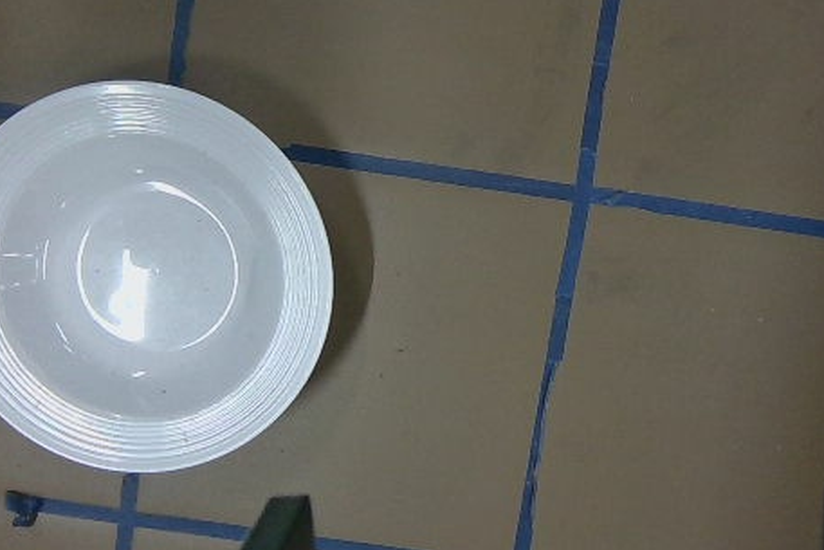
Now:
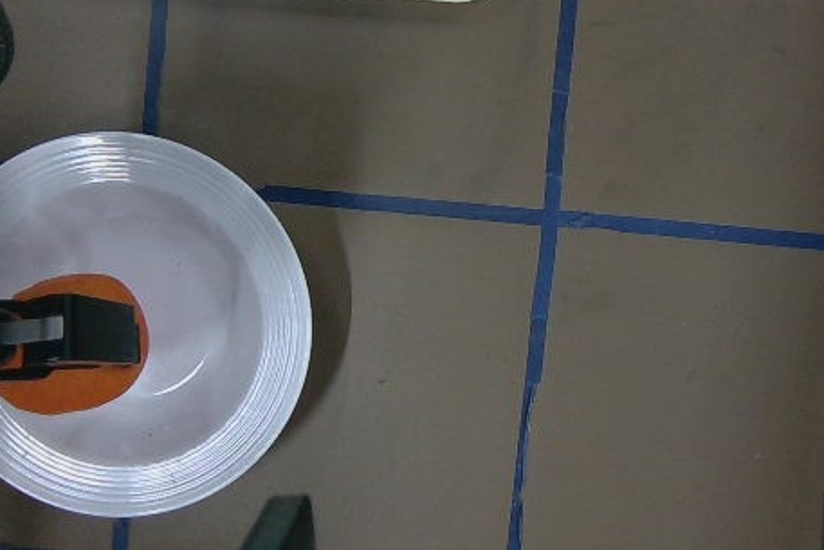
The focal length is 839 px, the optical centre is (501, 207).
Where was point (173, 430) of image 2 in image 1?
[188, 388]
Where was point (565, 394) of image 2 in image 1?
[586, 374]
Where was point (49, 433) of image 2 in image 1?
[62, 384]
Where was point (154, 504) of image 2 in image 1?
[165, 461]
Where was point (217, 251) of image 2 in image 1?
[239, 209]
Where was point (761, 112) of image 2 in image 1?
[808, 96]
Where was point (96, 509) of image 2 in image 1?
[106, 463]
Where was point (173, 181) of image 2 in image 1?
[198, 135]
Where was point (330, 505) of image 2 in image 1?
[342, 472]
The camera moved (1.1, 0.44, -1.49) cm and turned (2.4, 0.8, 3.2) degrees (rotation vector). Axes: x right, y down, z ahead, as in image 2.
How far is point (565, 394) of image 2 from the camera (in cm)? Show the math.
In image 1: (586, 374)
Lens distortion: small
With the camera's turn undone = (586, 374) rotated by (-2.4, -0.8, -3.2) degrees = (585, 406)
Parallax in x = 585 - 565 = 20 px
Pixels from centre = 585 - 501 = 84 px
Depth = (focal length * move right - pixels from centre * move ahead) / parallax = (839 * 1.1 - 84 * (-1.49)) / 20 = (922.9 - (-125.16)) / 20 = 1048.06 / 20 = 52.4 cm
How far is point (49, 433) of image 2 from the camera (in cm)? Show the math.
In image 1: (62, 384)
Lens distortion: small
With the camera's turn undone = (62, 384) rotated by (-2.4, -0.8, -3.2) degrees = (54, 448)
Parallax in y = 448 - 433 = 15 px
Pixels from centre = 448 - 207 = 241 px
Depth = (focal length * move down - pixels from centre * move ahead) / parallax = (839 * 0.44 - 241 * (-1.49)) / 15 = (369.16 - (-359.09)) / 15 = 728.25 / 15 = 48.5 cm
